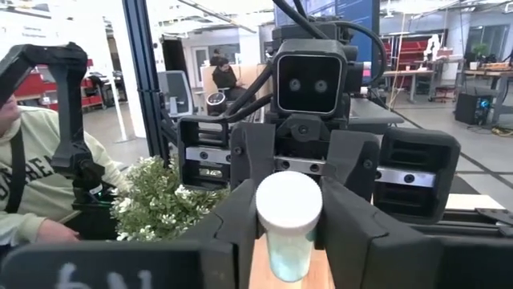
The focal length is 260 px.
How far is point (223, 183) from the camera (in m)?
0.207
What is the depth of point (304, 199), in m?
0.102
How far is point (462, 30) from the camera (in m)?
4.460
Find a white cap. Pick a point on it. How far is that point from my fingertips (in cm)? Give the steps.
Where the fingertips would meet: pixel (283, 190), depth ≈ 10.9 cm
White cap: pixel (289, 193), depth ≈ 10.4 cm
Ahead = object depth - fingertip depth = 10.4 - 10.9 = -0.5 cm
Right of the fingertips ≈ 0.2 cm
Down from the fingertips ≈ 0.0 cm
Straight-line distance = sqrt(ahead^2 + right^2 + down^2) = sqrt((-0.5)^2 + 0.2^2 + 0.0^2) = 0.5 cm
